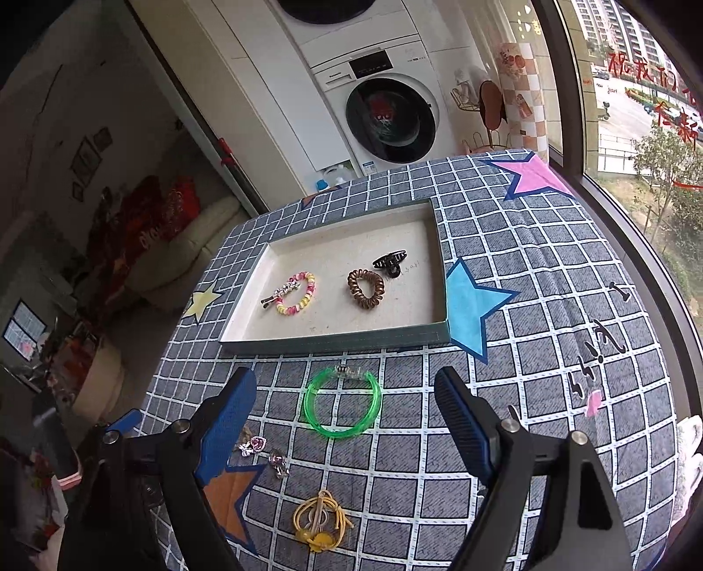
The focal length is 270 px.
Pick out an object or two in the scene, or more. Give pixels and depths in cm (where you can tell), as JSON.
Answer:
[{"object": "green bangle", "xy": [343, 406]}, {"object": "tray", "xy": [333, 345], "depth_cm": 27.6}]

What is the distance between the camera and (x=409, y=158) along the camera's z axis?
1.232 metres

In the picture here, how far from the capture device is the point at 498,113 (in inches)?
32.77

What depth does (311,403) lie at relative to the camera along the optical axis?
253 millimetres

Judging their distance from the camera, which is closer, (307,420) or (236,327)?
(307,420)

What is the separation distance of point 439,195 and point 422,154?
96.8 centimetres

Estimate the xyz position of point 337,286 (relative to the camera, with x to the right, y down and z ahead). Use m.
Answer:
(-0.009, -0.018, 0.353)

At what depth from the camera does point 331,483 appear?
0.199 metres

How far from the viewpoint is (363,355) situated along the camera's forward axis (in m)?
0.275

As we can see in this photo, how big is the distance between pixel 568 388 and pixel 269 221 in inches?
25.01

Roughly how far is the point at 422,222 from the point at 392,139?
111.4 cm

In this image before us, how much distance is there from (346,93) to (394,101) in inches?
10.84

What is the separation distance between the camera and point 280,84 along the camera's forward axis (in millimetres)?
1083

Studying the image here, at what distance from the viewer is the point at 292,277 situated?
39.4 cm

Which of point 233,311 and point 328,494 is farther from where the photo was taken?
point 233,311

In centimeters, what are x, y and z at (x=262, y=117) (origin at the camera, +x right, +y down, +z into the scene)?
(-38.5, -85.5, 101.5)

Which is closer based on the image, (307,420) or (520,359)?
(520,359)

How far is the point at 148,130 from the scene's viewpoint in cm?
161.6
